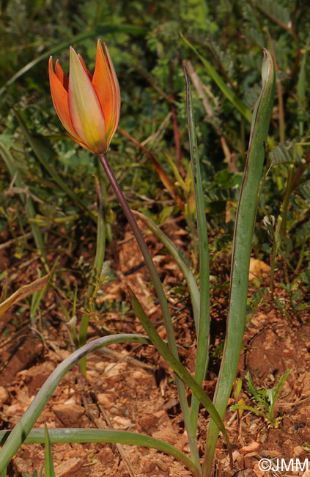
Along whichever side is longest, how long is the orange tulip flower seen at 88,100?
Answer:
It's about 1.6 inches long.
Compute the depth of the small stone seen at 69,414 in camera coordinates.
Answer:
Its depth is about 14.3 inches.
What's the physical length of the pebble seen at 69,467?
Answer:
around 0.6 inches
